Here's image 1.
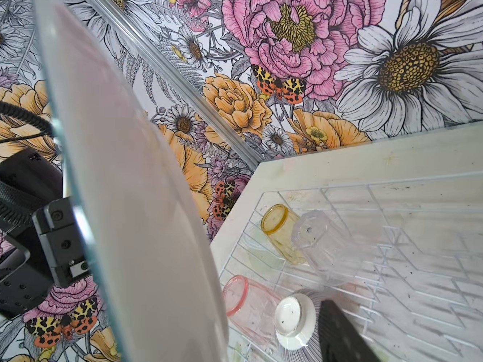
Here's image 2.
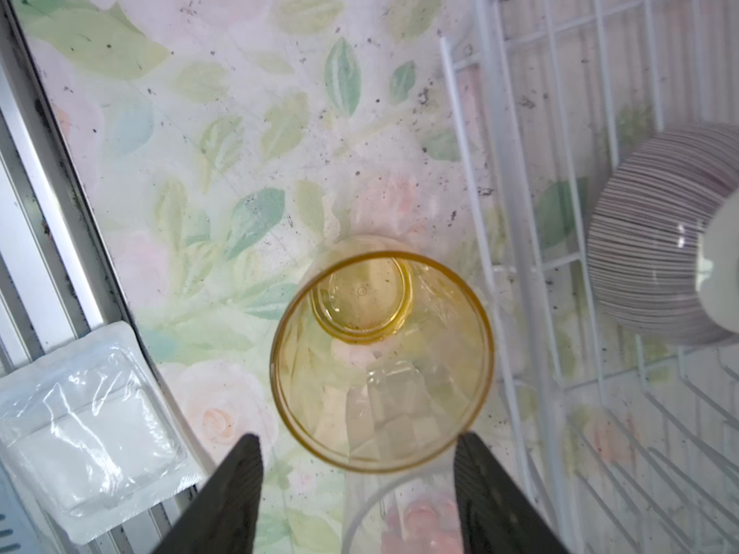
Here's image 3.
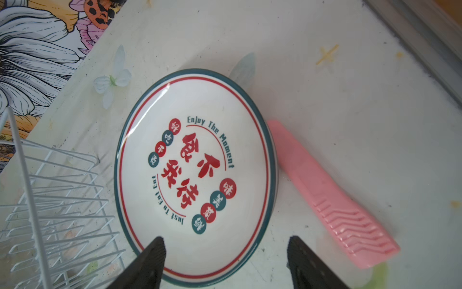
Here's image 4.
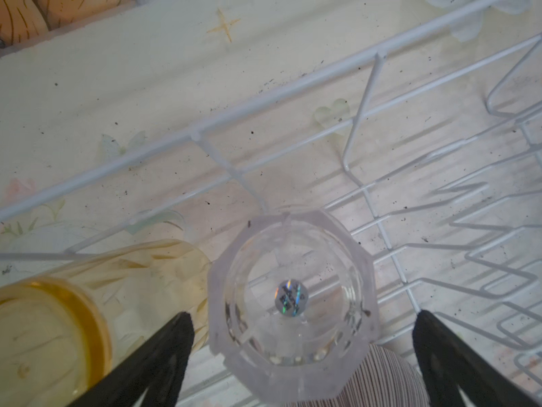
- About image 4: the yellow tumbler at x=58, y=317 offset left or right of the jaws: 8.9 cm left
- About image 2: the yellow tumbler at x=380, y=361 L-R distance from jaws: 1.6 cm right
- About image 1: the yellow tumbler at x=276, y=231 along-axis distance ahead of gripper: 28.3 cm
